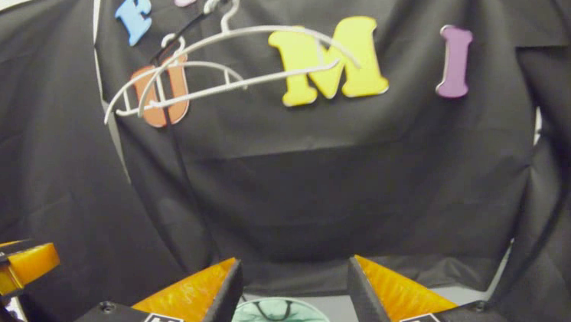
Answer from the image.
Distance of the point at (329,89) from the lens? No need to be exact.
Maybe 29 in.
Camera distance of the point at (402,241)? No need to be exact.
About 38 in from the camera.
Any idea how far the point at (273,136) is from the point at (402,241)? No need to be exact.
Around 30 in.
